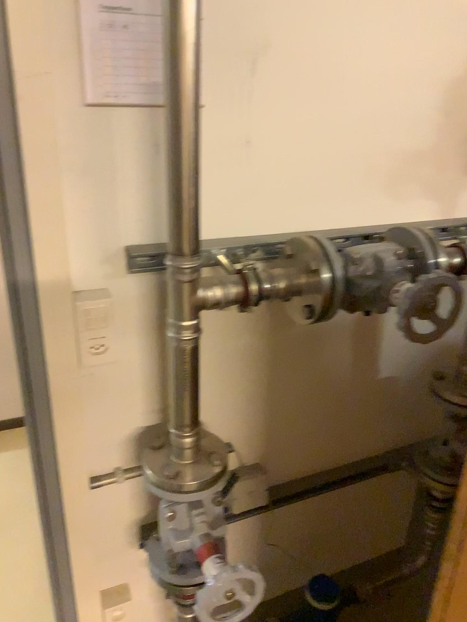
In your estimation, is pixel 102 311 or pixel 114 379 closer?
pixel 102 311

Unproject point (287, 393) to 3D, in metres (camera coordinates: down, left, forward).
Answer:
(0.22, -0.14, 1.30)

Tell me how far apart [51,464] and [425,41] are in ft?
3.85

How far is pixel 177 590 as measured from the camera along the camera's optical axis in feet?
3.39

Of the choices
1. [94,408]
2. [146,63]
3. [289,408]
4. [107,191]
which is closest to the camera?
[146,63]

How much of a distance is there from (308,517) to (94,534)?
2.11 feet

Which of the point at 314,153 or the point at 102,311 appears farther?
the point at 314,153

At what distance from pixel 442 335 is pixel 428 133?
1.82 ft

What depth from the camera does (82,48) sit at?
33.1 inches

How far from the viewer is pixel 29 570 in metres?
1.77

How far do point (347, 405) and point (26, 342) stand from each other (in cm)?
84

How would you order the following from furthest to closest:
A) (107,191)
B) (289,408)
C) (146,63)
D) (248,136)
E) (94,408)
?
(289,408)
(94,408)
(248,136)
(107,191)
(146,63)

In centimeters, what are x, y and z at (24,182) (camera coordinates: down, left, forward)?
(-20, 34, 84)

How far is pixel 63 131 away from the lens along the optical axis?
0.87 m

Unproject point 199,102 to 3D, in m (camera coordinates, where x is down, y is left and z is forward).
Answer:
(-0.30, 0.05, 0.77)

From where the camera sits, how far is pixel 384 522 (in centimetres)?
170

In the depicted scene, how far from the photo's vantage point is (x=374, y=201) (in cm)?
119

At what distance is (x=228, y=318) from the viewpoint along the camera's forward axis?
114 cm

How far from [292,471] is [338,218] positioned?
2.28ft

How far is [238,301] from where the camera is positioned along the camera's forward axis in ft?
2.90

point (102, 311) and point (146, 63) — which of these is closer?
point (146, 63)

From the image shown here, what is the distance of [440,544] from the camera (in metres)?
1.38

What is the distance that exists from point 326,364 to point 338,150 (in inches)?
20.7
